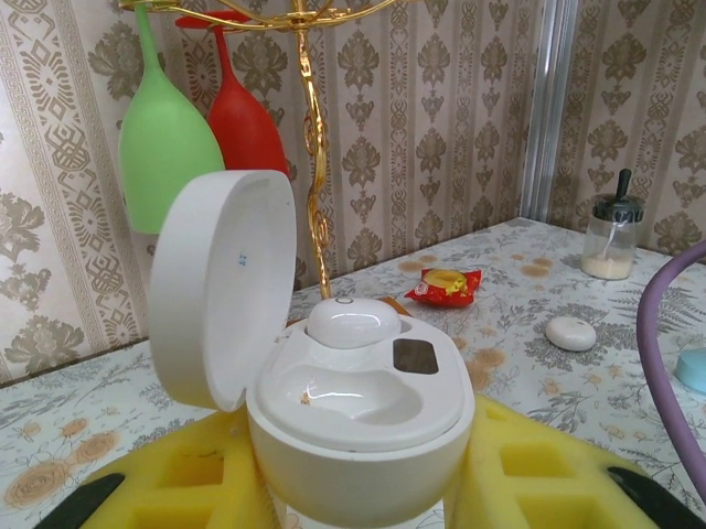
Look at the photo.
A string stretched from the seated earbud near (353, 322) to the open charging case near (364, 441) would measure 3.3 centimeters.
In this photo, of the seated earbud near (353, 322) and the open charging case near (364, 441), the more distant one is the seated earbud.
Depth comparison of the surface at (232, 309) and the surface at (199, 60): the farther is the surface at (199, 60).
